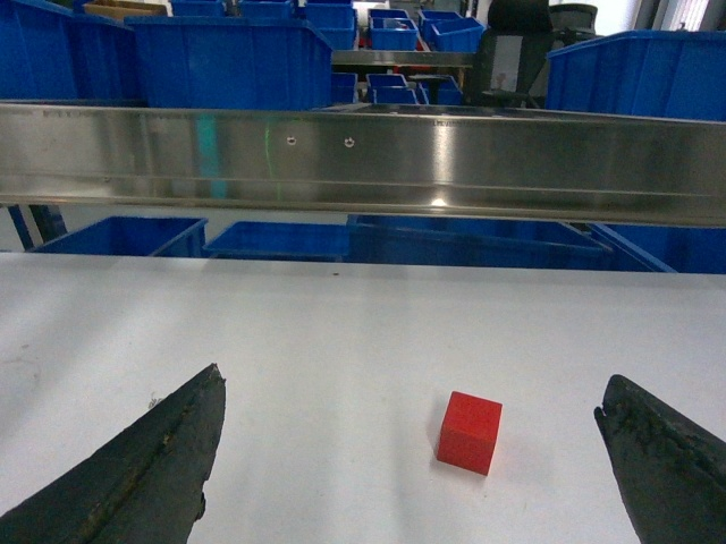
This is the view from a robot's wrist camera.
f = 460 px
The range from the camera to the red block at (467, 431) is 0.291 m.
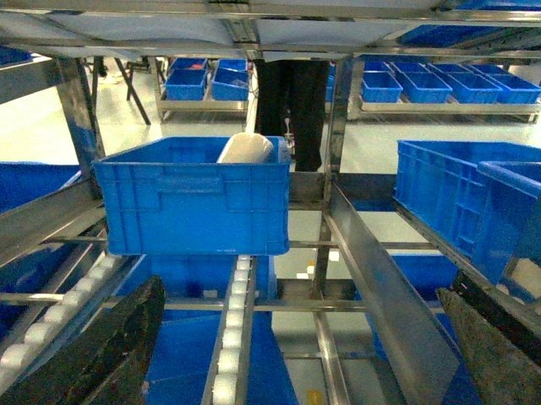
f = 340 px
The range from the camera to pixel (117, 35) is 0.502 m.
